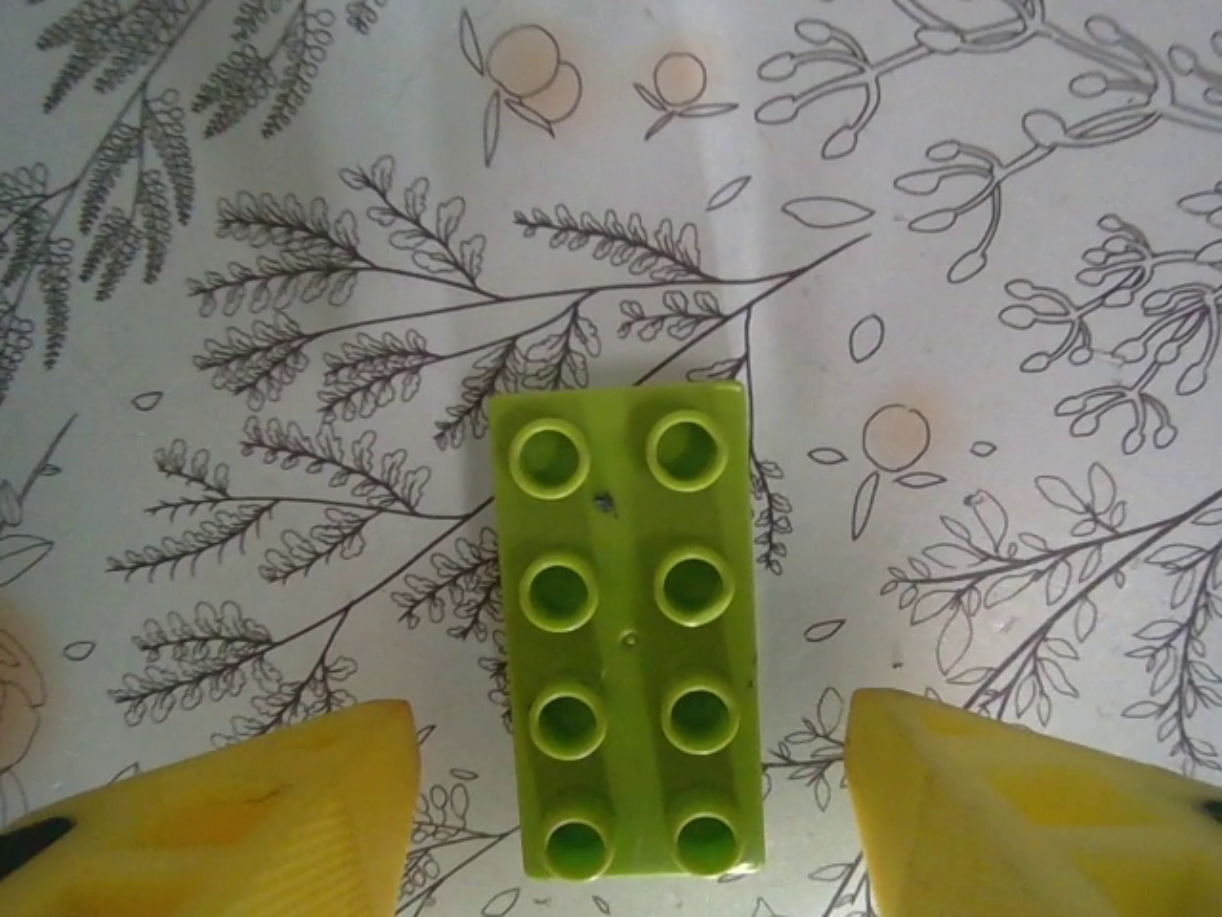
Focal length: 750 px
What gripper opening do I need for the green brick?
Answer:
30 millimeters
How long is the green brick in actual size?
Answer:
61 millimeters
